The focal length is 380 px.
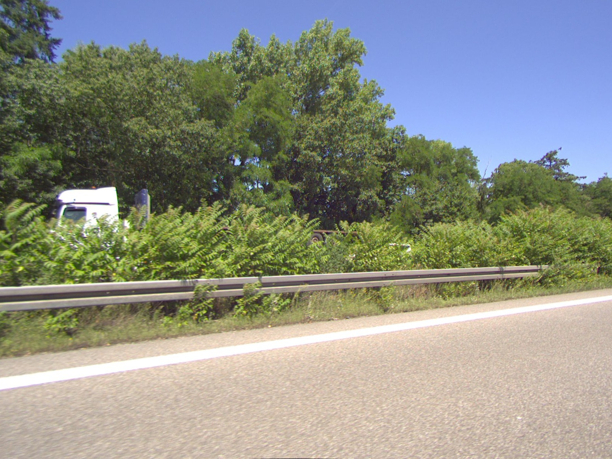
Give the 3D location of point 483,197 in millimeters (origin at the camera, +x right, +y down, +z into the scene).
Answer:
(33789, -5883, 72601)

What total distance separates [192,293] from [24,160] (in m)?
24.8

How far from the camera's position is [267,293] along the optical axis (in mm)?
6784

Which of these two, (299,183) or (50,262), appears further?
(299,183)

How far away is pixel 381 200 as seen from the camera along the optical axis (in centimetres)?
4140

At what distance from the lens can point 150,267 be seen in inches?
231

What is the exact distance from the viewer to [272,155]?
3648 cm

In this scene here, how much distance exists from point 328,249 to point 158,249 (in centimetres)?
436

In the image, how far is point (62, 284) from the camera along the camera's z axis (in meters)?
5.40

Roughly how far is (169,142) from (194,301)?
867 inches

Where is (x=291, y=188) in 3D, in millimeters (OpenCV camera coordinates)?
(-1668, -4464, 42796)

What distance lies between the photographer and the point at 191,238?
6.32 meters

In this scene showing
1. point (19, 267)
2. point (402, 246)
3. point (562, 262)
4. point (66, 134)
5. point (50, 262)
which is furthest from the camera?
point (66, 134)

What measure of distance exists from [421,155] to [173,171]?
34.4 metres

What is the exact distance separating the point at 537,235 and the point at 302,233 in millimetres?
8406

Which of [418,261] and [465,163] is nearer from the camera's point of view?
[418,261]

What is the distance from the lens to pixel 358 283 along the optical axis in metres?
7.63

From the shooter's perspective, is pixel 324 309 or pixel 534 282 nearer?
pixel 324 309

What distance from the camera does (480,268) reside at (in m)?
9.71

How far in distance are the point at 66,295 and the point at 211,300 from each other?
2.02 meters

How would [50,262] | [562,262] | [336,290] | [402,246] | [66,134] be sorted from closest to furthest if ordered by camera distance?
[50,262]
[336,290]
[402,246]
[562,262]
[66,134]

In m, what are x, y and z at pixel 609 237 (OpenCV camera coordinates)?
(11.18, 0.29, 14.15)

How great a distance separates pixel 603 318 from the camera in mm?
7107
